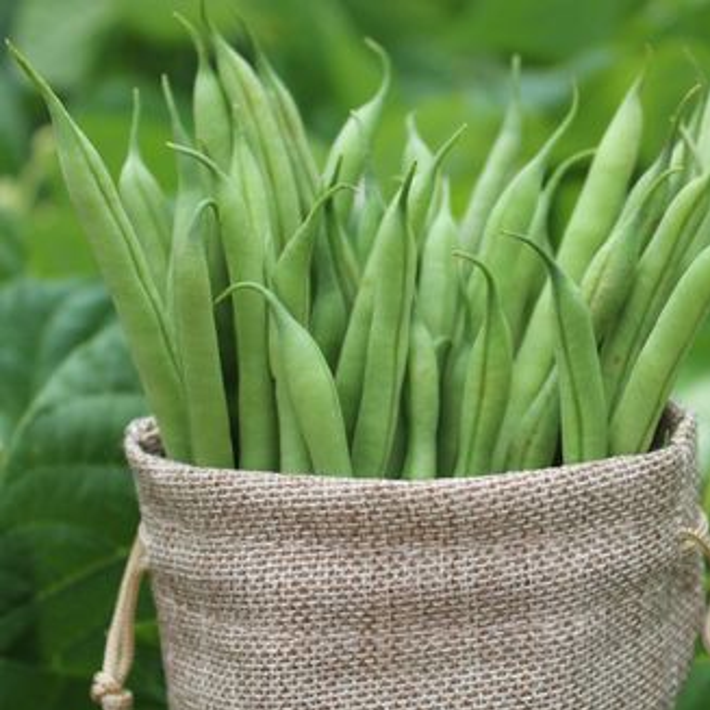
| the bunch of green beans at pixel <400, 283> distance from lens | 55.6 cm |
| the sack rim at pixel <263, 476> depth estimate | 54.2 cm |
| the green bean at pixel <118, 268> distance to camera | 55.2 cm |
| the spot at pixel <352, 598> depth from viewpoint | 54.0 cm |
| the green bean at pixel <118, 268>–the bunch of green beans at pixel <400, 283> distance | 6.0 cm |
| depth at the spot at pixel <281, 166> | 58.3 cm |
